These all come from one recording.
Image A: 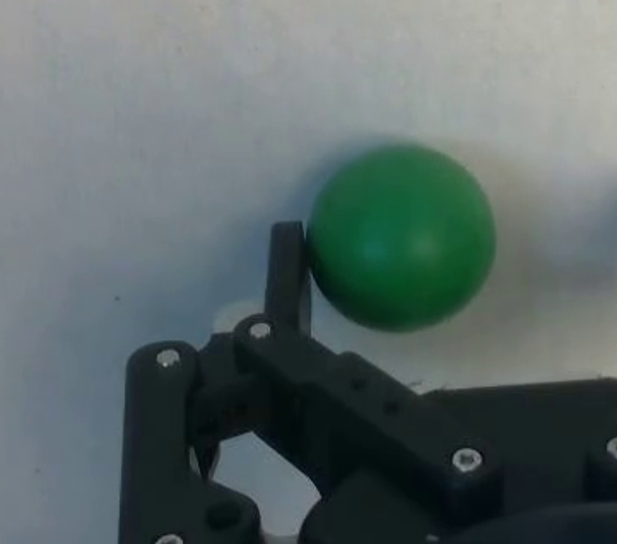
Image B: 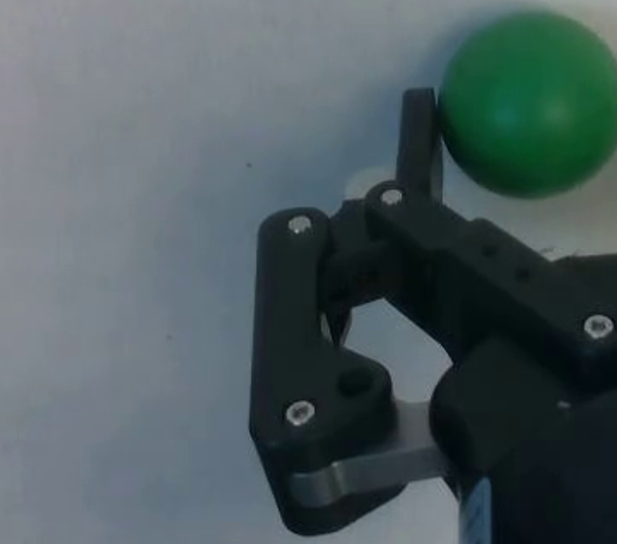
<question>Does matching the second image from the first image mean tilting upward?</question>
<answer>No</answer>
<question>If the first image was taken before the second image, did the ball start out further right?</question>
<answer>No</answer>
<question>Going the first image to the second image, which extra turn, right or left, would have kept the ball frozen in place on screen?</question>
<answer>Right</answer>
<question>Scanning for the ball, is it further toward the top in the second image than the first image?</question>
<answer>Yes</answer>
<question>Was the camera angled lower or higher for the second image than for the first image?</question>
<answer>Lower</answer>
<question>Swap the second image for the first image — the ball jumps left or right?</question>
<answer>Left</answer>
